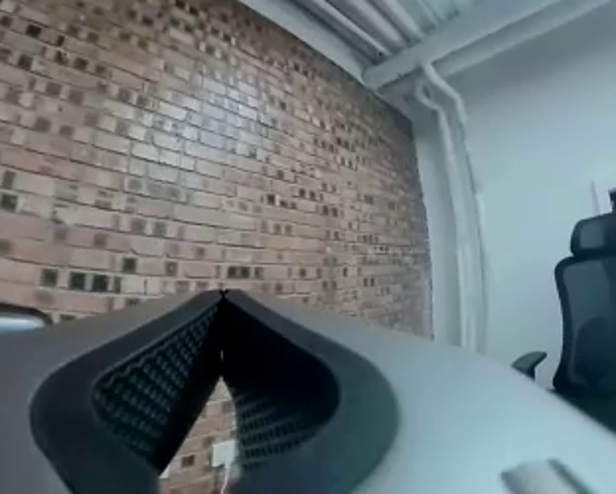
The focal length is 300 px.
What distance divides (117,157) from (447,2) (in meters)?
2.479

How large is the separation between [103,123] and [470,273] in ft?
7.340

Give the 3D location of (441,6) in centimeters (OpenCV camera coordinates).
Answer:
(114.0, -168.3, 178.4)

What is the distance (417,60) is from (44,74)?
80.51 inches

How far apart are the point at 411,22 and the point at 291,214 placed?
4.737ft

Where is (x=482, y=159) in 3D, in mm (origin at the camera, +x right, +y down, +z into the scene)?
(1293, -551, 2072)

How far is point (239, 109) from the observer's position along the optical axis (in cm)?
107.8

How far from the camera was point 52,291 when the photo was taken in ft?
2.000

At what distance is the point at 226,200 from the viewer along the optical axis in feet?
3.362

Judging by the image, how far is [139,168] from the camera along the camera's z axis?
2.552 ft

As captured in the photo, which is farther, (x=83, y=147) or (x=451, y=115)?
(x=451, y=115)

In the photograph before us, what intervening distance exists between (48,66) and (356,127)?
163.4 cm

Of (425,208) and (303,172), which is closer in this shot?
(303,172)

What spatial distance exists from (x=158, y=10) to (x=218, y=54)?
0.992 feet

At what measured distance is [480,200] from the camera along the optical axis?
2.033 m

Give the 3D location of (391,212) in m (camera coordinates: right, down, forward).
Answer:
(0.545, -0.206, 1.988)

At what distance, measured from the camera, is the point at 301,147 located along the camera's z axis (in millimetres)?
1349

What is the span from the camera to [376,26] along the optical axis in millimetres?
1524

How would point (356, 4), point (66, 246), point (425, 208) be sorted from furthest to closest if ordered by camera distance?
point (425, 208) → point (356, 4) → point (66, 246)

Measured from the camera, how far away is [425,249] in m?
2.372

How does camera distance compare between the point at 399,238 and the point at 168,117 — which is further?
the point at 399,238

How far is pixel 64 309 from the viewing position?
63.4 cm

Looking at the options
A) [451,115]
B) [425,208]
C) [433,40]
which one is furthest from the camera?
[425,208]
